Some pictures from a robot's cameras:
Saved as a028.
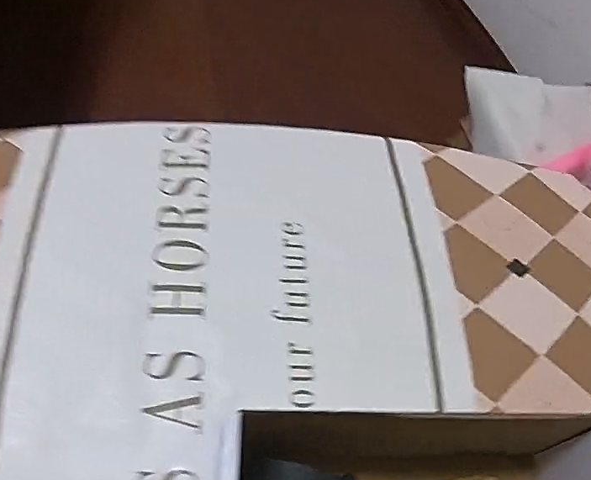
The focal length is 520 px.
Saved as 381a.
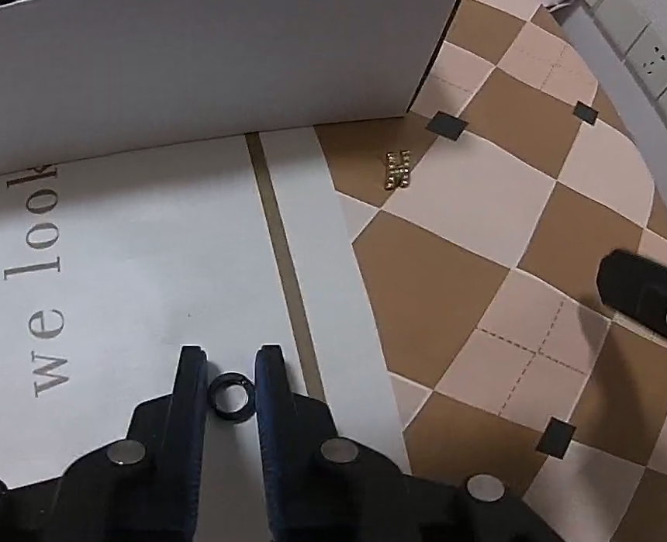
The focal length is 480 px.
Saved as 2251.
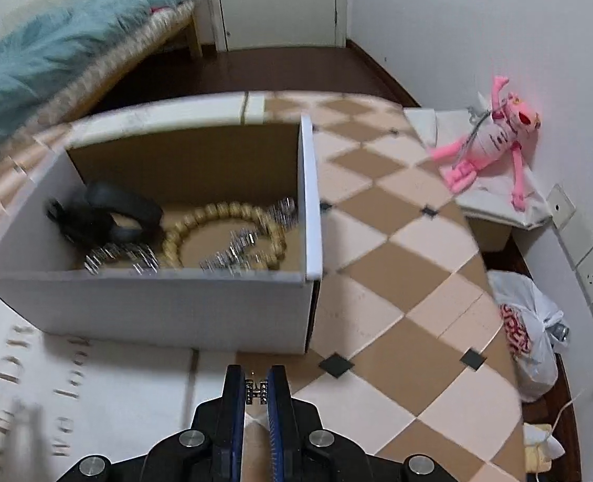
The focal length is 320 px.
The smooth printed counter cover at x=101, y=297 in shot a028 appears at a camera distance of 25.8 cm.
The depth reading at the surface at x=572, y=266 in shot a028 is 33.5 cm.
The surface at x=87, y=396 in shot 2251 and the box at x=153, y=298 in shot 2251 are 8.6 cm apart.
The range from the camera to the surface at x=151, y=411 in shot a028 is 22.8 cm.
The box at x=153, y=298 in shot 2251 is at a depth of 12.3 cm.
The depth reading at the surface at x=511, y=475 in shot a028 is 23.7 cm.
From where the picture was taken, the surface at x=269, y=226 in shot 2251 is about 21.6 cm away.
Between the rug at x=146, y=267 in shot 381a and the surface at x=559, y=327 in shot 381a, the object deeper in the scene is the surface at x=559, y=327 in shot 381a.
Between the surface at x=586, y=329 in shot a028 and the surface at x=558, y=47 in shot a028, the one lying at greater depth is the surface at x=558, y=47 in shot a028.
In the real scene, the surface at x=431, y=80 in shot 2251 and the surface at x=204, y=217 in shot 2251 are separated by 123.7 cm, point to point.
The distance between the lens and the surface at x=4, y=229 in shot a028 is 27.3 cm.
